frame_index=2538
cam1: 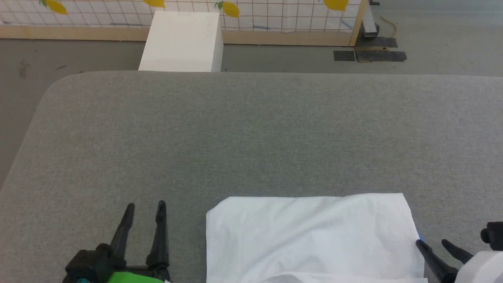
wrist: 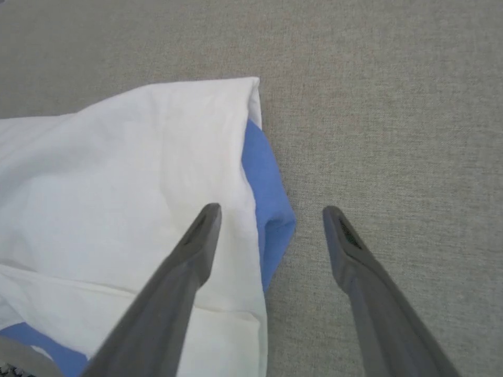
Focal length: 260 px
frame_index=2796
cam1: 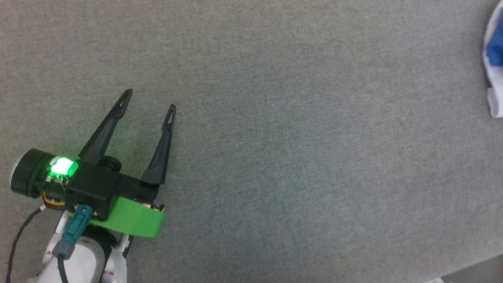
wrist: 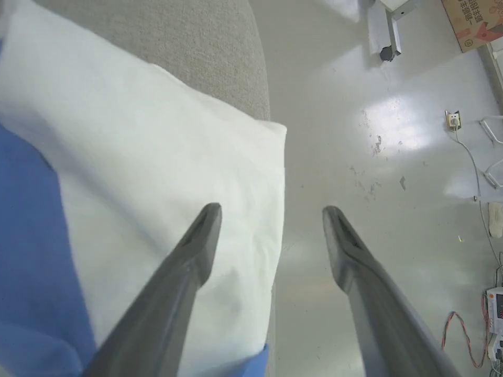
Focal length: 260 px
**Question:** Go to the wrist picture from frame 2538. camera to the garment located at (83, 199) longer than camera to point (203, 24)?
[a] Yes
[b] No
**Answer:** [b]

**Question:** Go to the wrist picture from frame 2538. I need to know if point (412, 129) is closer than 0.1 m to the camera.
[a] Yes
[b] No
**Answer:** [b]

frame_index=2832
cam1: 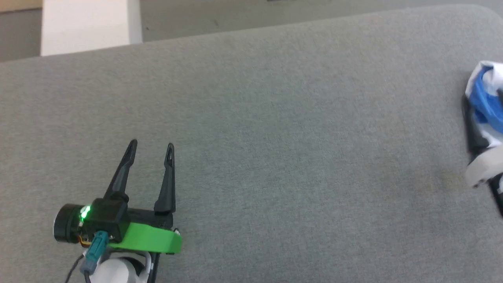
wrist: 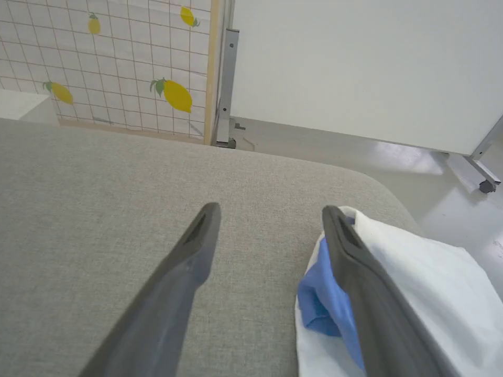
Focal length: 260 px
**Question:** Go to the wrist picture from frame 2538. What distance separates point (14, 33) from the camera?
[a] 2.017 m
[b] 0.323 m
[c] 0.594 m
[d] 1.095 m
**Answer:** [b]

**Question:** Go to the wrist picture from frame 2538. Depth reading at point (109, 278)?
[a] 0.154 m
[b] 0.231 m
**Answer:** [a]

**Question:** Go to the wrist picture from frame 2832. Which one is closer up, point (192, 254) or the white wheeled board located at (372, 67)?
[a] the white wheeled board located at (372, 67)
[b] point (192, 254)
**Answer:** [b]

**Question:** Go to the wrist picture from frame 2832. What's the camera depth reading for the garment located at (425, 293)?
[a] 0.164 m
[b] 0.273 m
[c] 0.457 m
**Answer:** [a]

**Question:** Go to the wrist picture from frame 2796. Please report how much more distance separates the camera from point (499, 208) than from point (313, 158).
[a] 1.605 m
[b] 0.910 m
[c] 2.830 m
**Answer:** [b]

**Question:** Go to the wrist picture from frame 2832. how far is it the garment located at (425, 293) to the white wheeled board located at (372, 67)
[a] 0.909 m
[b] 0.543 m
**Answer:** [a]

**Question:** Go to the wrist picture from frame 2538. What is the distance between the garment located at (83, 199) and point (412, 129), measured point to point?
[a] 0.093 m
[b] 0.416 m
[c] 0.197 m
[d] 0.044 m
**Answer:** [c]

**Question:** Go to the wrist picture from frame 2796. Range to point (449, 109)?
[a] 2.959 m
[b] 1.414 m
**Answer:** [b]

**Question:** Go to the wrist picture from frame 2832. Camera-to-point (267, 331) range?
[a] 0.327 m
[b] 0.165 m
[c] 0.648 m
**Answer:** [b]

